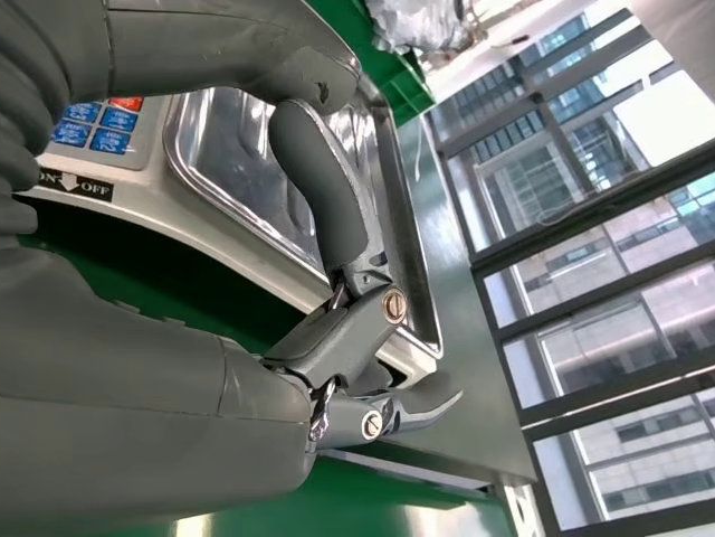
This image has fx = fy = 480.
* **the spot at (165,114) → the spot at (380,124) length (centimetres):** 34
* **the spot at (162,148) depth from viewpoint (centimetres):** 20
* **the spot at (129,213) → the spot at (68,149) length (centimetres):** 3
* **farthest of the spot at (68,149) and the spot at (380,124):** spot at (380,124)
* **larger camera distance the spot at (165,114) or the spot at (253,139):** spot at (253,139)
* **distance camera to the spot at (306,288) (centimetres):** 26
